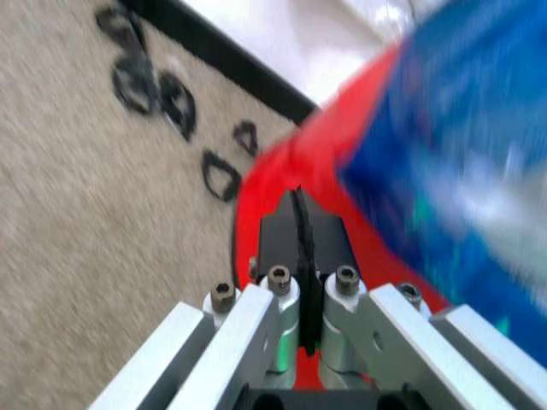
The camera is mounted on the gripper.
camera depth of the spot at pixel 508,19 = 69 millimeters
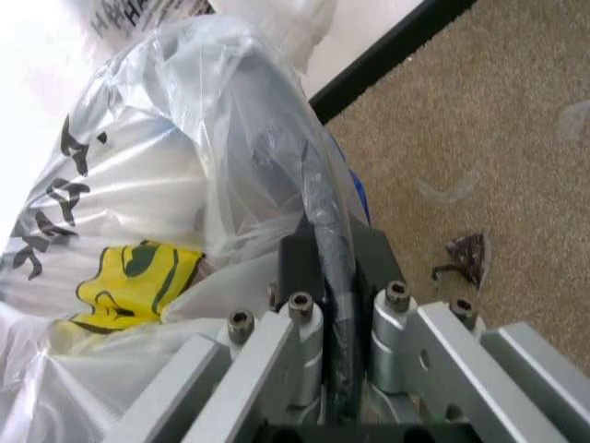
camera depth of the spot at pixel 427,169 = 399 millimeters
